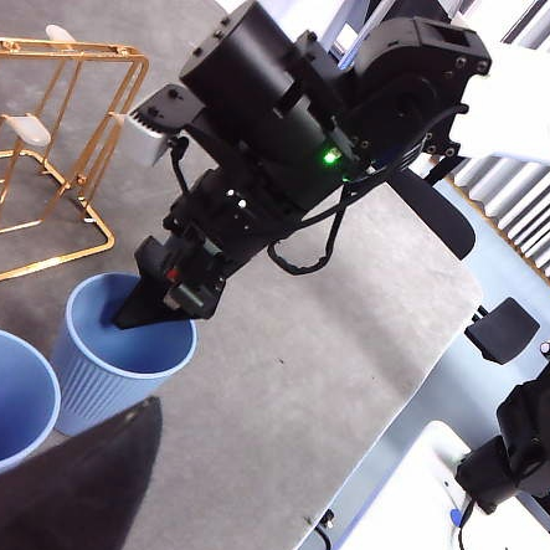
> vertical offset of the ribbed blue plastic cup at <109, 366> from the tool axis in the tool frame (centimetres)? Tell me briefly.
Go 8.6 cm down.
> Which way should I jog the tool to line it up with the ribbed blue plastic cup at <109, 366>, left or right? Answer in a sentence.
With respect to the fingers, the ribbed blue plastic cup at <109, 366> is located on the left.
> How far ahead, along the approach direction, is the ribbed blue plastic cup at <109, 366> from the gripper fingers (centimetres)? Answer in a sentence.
Only counting the approach direction, the ribbed blue plastic cup at <109, 366> is forward of the fingertip plane by 18.9 cm.
